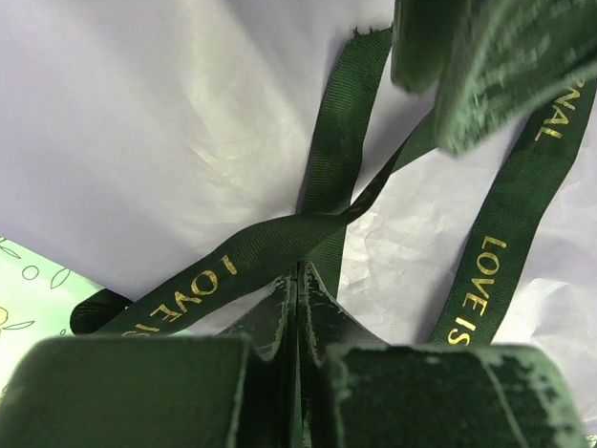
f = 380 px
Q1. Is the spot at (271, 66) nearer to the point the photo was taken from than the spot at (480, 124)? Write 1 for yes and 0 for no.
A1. 0

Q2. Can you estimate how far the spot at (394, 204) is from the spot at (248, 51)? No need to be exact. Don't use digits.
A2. eighty-five millimetres

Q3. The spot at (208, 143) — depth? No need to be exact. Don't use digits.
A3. one hundred forty millimetres

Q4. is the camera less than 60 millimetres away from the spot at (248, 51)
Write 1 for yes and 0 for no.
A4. 0

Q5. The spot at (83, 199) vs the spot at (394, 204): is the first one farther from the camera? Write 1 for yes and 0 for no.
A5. 0

